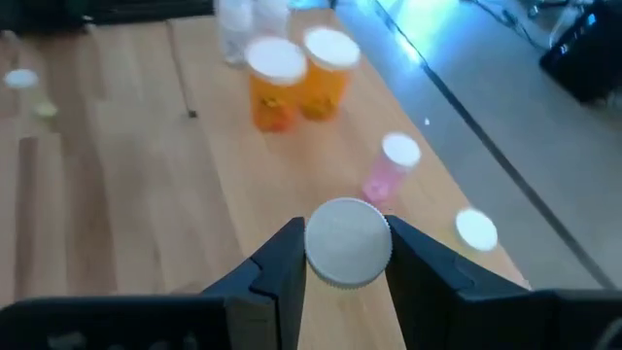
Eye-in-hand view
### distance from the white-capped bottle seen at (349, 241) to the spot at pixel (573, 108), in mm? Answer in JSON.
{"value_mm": 2759}

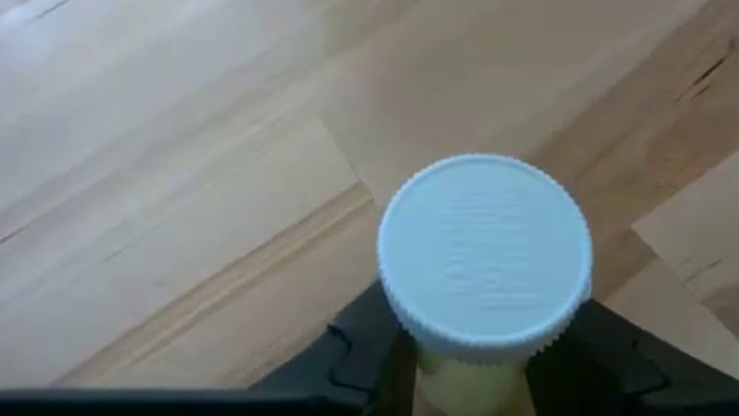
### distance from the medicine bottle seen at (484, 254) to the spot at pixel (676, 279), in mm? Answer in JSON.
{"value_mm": 77}

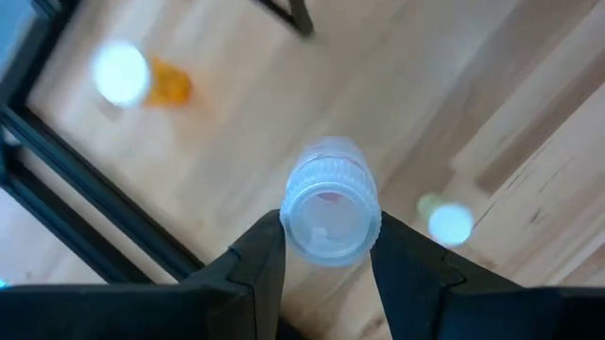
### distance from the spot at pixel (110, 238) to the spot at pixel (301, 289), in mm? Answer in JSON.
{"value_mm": 215}

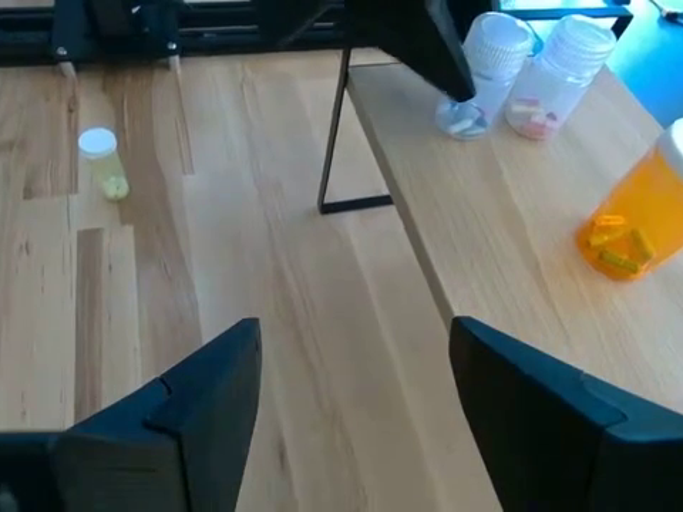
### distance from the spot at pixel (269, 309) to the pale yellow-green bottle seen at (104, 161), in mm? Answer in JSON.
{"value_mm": 171}

